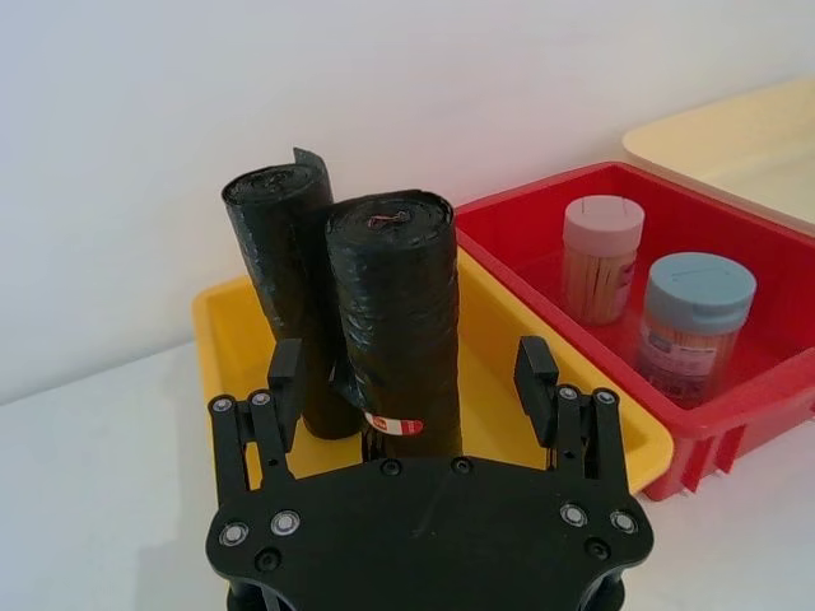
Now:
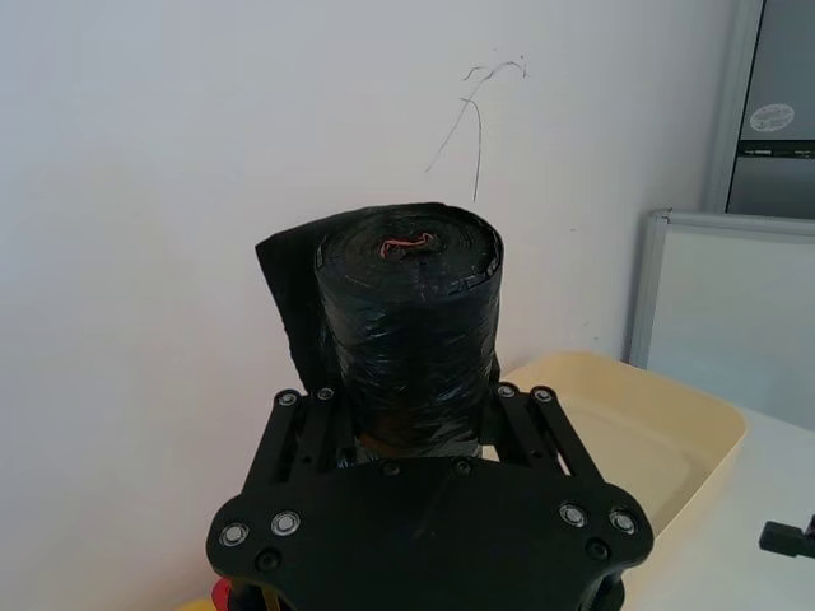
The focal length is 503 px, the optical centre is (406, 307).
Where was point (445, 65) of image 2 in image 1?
out of view
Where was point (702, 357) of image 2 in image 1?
out of view
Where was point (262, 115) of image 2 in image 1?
out of view
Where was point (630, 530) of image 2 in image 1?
on the gripper
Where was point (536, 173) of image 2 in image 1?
out of view
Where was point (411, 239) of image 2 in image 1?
moved
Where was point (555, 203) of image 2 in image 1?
out of view
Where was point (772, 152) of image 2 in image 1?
out of view
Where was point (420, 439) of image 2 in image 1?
moved
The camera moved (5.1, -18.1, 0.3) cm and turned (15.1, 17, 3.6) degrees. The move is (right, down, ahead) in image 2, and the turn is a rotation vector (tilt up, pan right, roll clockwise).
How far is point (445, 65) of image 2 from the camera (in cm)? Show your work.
Same point in image 1: out of view, so can't triangulate
Depth ≈ 48.1 cm
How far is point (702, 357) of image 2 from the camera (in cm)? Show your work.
Same point in image 1: out of view, so can't triangulate
Depth ≈ 90.3 cm
